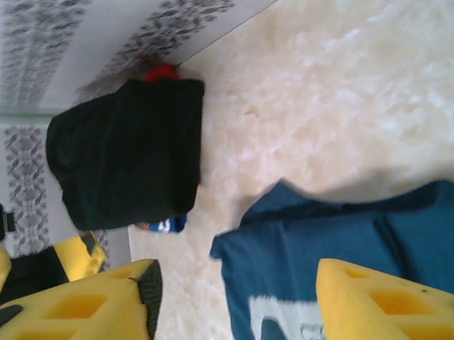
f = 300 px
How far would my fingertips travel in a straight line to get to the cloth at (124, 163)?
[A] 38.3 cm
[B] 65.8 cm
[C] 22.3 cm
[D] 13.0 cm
A
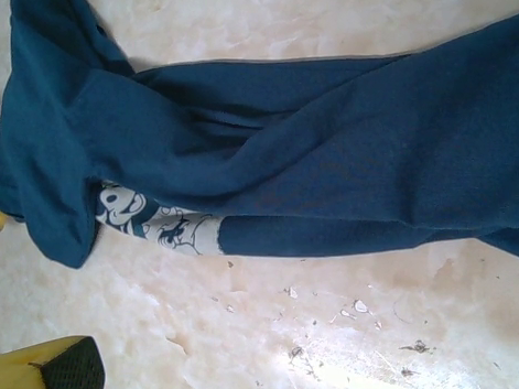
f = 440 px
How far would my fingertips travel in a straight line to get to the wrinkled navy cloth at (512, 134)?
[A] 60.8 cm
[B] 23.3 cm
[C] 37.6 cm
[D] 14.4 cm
D
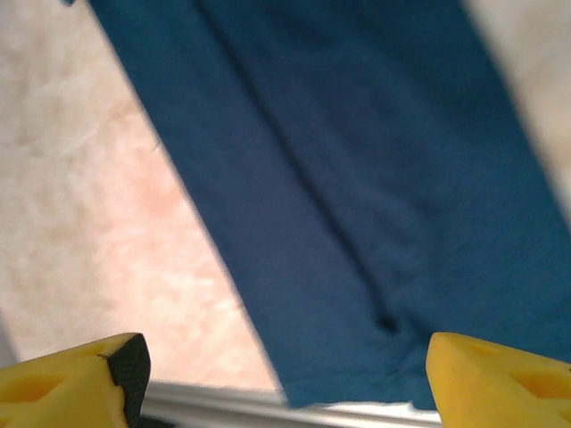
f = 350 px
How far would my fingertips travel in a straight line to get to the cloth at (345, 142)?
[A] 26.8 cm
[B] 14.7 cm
B
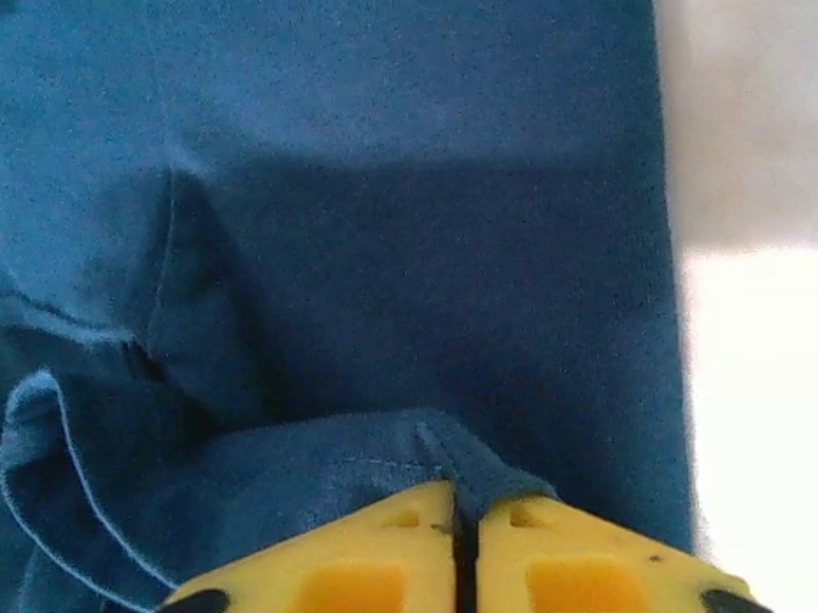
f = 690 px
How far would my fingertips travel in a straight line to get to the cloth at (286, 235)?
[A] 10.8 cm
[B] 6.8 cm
B
